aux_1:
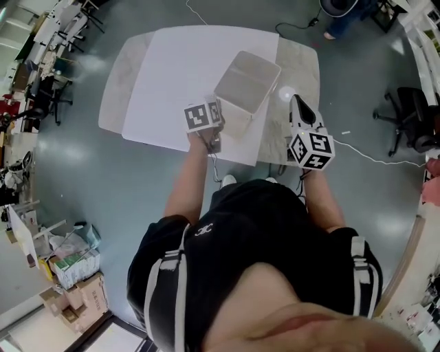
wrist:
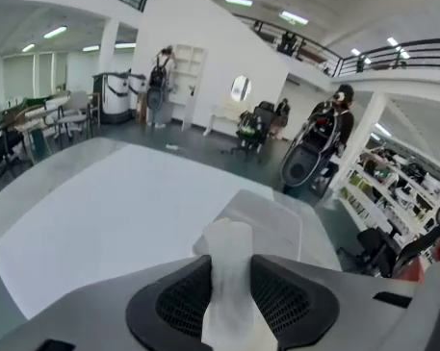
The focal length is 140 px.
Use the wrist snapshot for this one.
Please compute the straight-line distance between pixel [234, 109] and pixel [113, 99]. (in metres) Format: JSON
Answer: {"answer_m": 2.66}
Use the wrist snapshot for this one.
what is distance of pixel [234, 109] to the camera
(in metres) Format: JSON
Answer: {"answer_m": 3.39}
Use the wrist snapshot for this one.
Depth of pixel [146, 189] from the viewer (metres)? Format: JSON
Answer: {"answer_m": 0.43}
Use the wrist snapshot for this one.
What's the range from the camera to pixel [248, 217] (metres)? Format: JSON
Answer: {"answer_m": 0.32}
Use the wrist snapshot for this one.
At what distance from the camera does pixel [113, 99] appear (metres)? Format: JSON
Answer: {"answer_m": 2.45}
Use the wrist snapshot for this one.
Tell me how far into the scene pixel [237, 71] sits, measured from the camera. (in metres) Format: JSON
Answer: {"answer_m": 2.95}
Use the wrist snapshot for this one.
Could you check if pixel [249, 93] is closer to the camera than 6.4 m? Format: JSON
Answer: {"answer": true}
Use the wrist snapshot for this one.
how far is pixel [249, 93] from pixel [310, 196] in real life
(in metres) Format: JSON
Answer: {"answer_m": 2.62}
